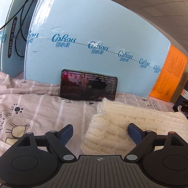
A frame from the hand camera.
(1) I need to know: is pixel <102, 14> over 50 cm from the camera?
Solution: No
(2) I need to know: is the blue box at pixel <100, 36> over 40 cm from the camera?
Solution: No
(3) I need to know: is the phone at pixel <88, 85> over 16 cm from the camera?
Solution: Yes
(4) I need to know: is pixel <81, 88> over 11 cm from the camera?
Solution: Yes
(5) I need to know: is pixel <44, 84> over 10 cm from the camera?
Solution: Yes
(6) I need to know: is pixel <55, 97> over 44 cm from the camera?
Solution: No
